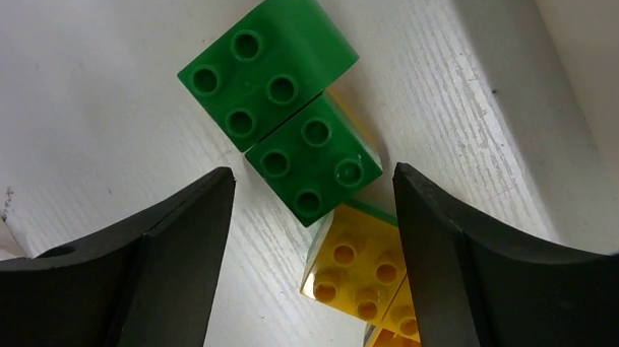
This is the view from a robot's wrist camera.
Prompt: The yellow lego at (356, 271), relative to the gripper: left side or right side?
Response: right

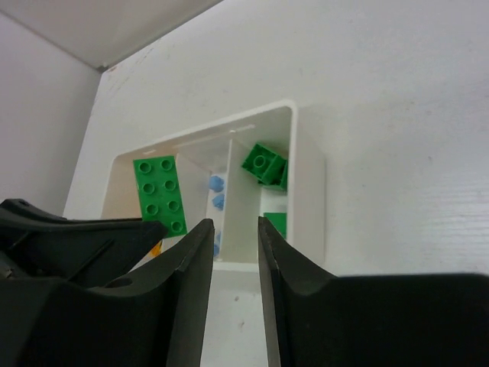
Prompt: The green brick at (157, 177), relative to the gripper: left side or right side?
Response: left

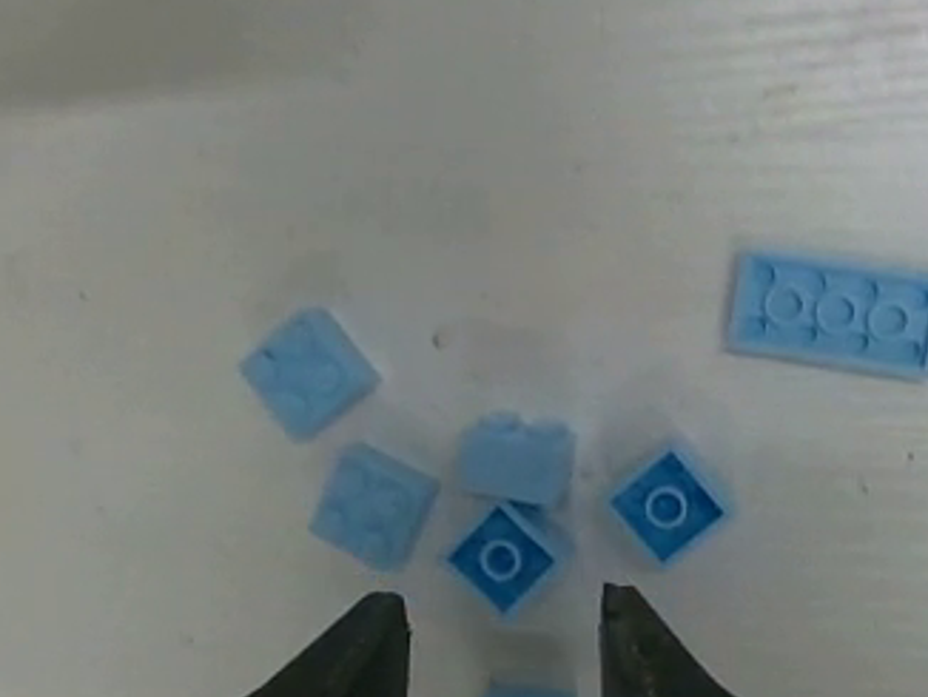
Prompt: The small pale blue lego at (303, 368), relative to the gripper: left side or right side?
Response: left

